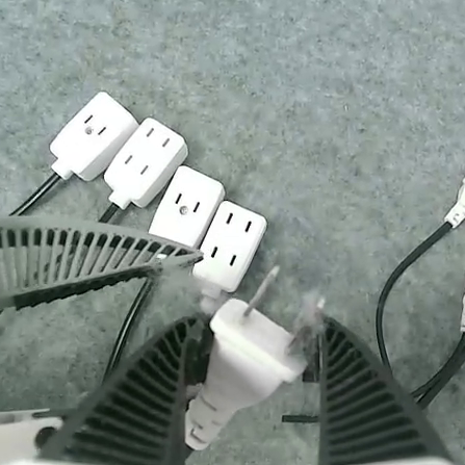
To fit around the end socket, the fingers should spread 1.2 inches.
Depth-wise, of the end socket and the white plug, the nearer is the white plug.
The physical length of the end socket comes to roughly 1.9 inches.
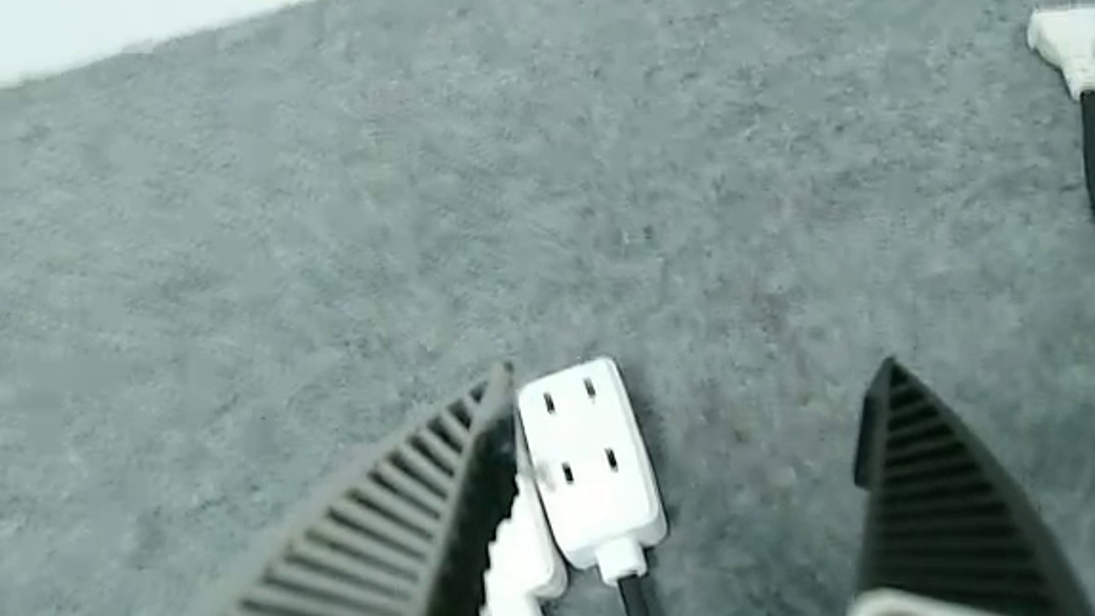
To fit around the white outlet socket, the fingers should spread 1.2 inches.
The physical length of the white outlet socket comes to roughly 2.2 inches.
